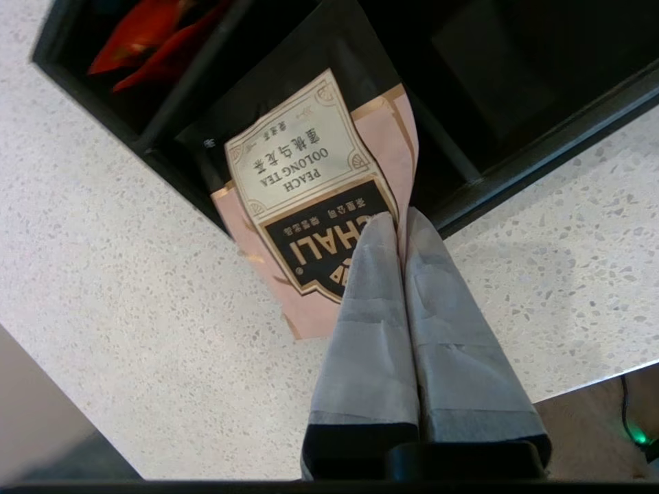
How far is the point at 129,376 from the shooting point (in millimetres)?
377

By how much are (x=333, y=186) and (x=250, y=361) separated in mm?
202

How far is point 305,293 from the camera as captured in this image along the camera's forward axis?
0.161m

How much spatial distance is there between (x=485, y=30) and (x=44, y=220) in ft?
1.072

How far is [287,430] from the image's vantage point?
31.8cm

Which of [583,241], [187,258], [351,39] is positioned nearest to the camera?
[351,39]

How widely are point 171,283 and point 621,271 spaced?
0.857ft

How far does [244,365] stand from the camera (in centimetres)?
30.8

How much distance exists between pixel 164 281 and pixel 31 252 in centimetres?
13.8

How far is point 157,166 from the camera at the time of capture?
14.9 centimetres

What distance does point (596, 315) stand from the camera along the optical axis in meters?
0.192

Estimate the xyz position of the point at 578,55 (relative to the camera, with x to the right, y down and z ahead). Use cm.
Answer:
(8.7, -6.7, 15.1)

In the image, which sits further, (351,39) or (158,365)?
(158,365)

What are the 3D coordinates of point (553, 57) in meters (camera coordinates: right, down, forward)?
(0.080, -0.068, 0.154)

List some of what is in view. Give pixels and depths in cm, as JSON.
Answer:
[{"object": "counter", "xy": [86, 274], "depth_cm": 34.4}, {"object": "compartment box", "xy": [190, 117], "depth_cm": 14.6}, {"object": "tea sachet", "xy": [314, 205], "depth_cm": 14.1}]

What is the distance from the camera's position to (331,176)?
13.4 cm

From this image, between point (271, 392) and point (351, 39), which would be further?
point (271, 392)

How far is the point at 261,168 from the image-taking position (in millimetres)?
142
